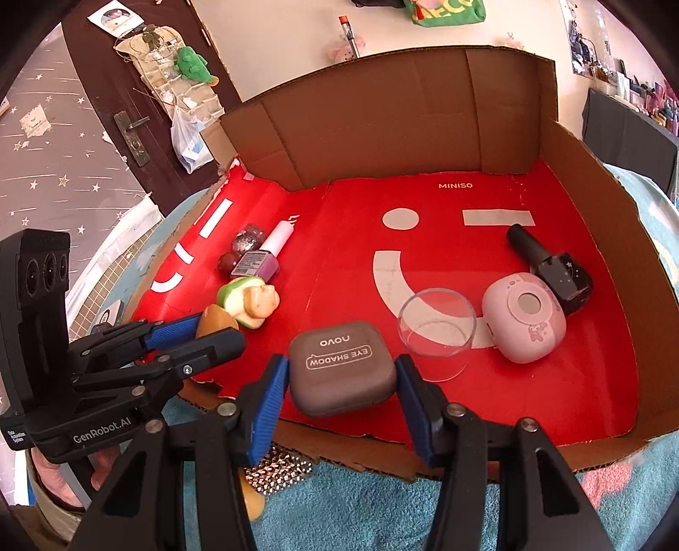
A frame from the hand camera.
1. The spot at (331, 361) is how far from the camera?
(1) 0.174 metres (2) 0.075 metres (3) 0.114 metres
(3)
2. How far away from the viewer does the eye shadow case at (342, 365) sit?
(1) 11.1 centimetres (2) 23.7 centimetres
(1)
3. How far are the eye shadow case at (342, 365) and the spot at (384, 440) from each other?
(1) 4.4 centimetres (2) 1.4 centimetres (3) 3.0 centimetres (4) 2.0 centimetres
(1)
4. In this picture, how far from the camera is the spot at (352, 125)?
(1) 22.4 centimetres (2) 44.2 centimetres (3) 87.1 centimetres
(1)
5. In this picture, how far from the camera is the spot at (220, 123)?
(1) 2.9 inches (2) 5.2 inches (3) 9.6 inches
(3)
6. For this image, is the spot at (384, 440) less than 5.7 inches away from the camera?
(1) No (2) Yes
(2)
